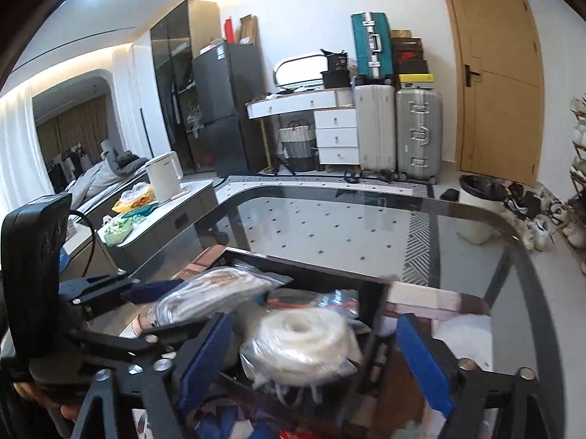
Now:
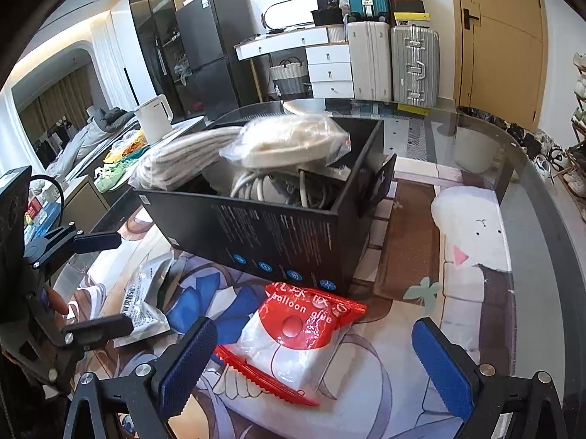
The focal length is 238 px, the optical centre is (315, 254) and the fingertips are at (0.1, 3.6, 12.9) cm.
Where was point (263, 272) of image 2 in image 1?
[275, 413]
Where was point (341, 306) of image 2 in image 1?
out of view
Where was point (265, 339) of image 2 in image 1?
out of view
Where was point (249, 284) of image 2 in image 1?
[264, 421]
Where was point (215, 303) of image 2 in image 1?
[235, 432]
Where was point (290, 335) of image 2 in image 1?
out of view
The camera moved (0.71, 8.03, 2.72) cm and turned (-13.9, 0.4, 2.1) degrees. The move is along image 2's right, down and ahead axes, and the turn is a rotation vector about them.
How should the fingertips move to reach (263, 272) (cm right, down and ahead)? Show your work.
In image 1: (275, 413)
Lens distortion: too large to triangulate
Estimated depth ~ 15.8 cm
Right of the camera = (x - centre x) * depth / focal length = (263 - 315) * 15.8 / 238 = -3.5 cm
Down from the camera = (y - centre y) * depth / focal length = (272 - 254) * 15.8 / 238 = 1.2 cm
From the fingertips = (right, down, depth) - fingertips = (-3.5, 1.2, 15.8) - (0.1, 3.6, 12.9) = (-3.6, -2.4, 2.9) cm
Between the fingers? no
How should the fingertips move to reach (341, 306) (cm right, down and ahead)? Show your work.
In image 1: out of view, so can't triangulate
Estimated depth ~ 12.3 cm
Right of the camera = (x - centre x) * depth / focal length = (341 - 315) * 12.3 / 238 = 1.3 cm
Down from the camera = (y - centre y) * depth / focal length = (306 - 254) * 12.3 / 238 = 2.7 cm
From the fingertips = (right, down, depth) - fingertips = (1.3, 2.7, 12.3) - (0.1, 3.6, 12.9) = (1.2, -0.9, -0.6) cm
Between the fingers? maybe
